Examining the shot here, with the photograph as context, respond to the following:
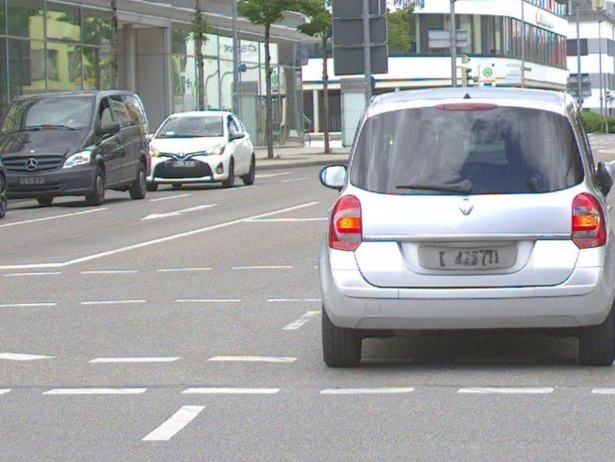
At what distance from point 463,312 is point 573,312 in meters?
0.58

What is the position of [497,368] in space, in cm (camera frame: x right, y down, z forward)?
(107, 77, 1539)

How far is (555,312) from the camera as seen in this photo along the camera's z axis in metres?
14.4

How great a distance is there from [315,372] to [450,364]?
2.73 ft

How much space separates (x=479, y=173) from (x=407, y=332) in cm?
93

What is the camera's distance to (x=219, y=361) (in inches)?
630

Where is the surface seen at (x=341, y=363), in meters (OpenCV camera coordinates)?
(0.20, 0.76, 15.85)

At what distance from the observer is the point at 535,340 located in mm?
15200

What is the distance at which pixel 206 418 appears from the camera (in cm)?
1313

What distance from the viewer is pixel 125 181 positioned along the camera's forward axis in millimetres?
44215

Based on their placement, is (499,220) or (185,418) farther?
(499,220)

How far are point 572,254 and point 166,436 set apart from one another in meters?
3.03

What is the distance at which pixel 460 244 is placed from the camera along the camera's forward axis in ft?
47.5

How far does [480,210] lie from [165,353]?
2819 mm

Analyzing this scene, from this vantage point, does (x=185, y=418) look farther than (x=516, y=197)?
No

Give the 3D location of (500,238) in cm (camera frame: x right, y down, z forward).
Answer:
(102, 4, 1451)

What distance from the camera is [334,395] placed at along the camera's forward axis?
13.9 m

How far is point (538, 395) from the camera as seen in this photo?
13.9 metres

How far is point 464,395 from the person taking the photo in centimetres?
1389

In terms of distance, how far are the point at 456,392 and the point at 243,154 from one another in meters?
38.8
